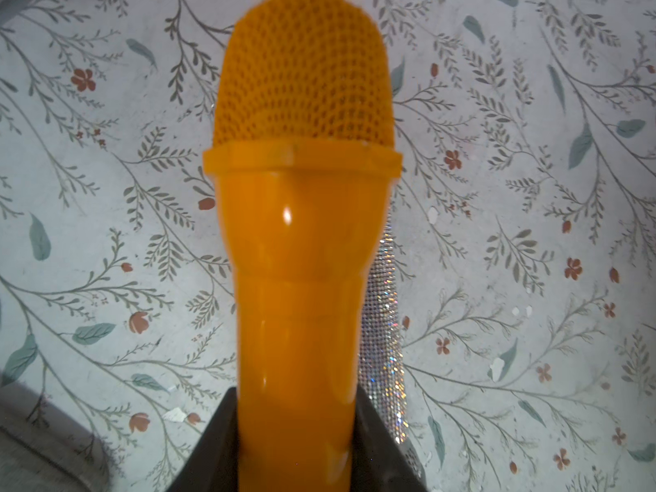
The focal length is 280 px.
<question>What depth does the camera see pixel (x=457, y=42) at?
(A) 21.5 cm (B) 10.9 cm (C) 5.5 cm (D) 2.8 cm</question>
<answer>(A)</answer>
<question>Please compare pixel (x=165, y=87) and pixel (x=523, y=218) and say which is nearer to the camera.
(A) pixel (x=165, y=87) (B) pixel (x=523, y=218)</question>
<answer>(A)</answer>
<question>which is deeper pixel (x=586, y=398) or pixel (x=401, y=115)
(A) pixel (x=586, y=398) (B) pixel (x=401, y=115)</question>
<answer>(A)</answer>
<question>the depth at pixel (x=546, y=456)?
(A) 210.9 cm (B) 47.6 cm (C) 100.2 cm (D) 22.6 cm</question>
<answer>(D)</answer>
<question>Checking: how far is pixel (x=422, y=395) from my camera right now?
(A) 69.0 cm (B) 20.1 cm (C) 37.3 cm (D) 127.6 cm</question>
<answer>(B)</answer>
